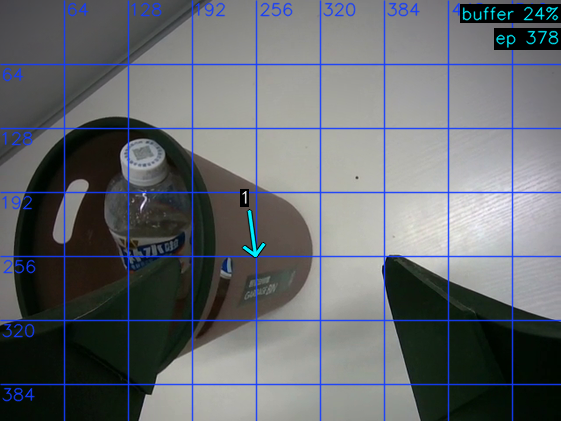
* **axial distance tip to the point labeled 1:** 7.5 centimeters
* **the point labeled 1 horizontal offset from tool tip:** Left 2.1 centimeters
